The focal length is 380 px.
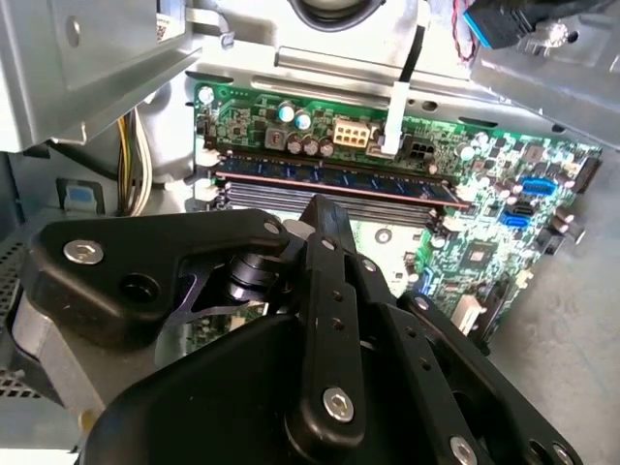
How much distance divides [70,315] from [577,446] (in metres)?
0.287

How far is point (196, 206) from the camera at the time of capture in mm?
243

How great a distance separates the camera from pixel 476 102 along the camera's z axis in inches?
8.80

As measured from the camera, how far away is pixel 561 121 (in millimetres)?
148

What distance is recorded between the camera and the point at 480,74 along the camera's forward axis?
206 mm

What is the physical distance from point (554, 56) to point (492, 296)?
0.184 meters

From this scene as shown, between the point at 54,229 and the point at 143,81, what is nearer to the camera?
the point at 54,229

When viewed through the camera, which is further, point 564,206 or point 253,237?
point 564,206

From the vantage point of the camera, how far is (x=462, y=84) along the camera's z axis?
8.65 inches

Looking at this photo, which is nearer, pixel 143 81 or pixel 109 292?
pixel 109 292

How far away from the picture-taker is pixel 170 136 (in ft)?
0.728

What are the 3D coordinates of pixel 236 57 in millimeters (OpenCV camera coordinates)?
(-38, -91, 199)

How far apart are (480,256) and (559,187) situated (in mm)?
66

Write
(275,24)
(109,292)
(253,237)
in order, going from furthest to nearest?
(275,24) > (253,237) > (109,292)

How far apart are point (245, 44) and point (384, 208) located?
12.1 centimetres

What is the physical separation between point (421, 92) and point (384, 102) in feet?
0.073

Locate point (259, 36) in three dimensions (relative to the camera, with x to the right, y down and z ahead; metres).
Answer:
(-0.026, -0.103, 0.201)

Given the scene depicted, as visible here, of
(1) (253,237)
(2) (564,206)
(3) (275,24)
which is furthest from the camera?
(2) (564,206)

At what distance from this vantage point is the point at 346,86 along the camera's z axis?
215mm

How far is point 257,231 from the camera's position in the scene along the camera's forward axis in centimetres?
10.5

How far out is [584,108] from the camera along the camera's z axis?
0.446 feet

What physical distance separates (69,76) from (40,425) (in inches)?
4.63

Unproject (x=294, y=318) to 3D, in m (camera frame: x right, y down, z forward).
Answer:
(-0.003, 0.020, 0.087)
